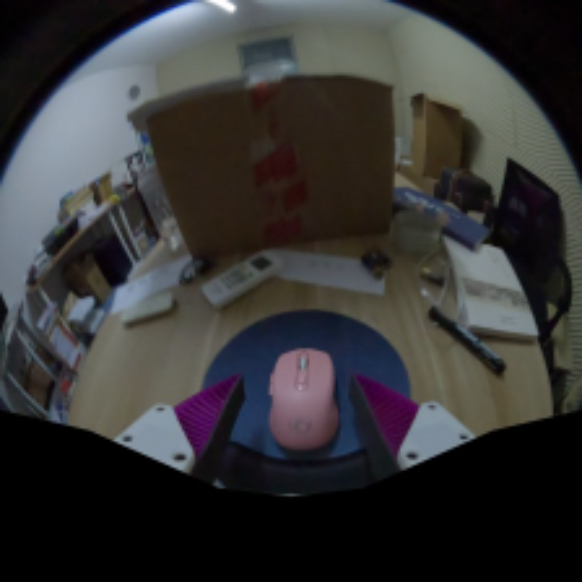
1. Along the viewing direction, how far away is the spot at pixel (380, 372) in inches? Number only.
9
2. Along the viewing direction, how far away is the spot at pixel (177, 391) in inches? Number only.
9
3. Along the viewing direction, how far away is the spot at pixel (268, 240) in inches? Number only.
17
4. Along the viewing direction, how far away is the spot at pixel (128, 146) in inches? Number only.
78
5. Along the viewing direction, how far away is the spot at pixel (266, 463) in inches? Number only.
6
